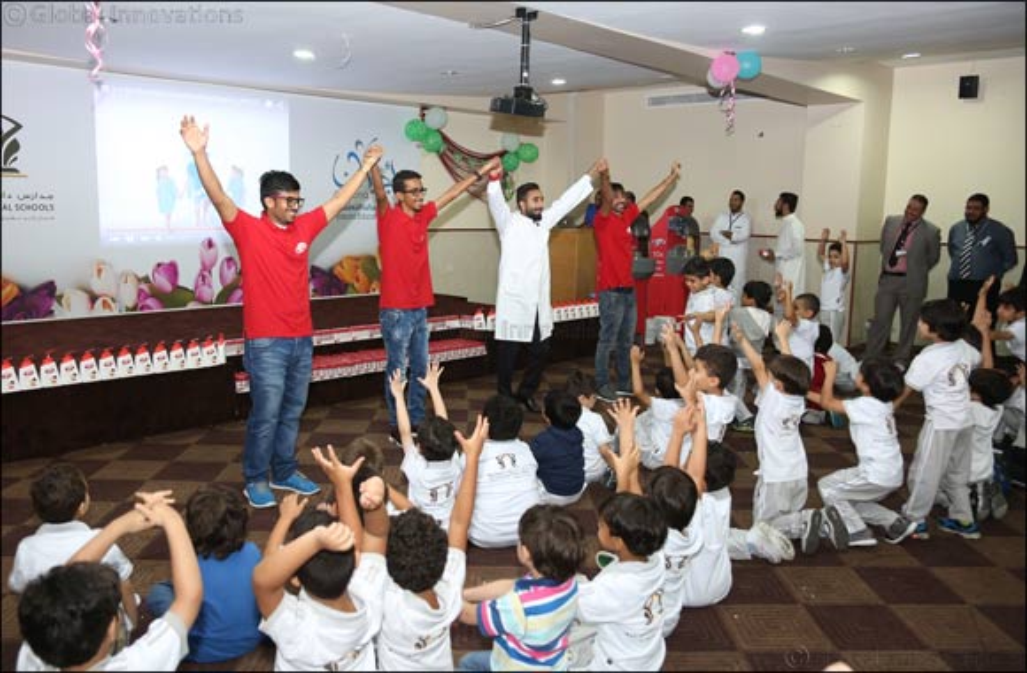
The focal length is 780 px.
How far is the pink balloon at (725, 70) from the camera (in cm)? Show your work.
Edges: (724, 51), (724, 85)
Physical span ~ 20.5 cm
Apparent span = 85 - 51 = 34 px
Distance from the camera = focal length * physical span / apparent span = 780 * 20.5 / 34 = 470.3 cm
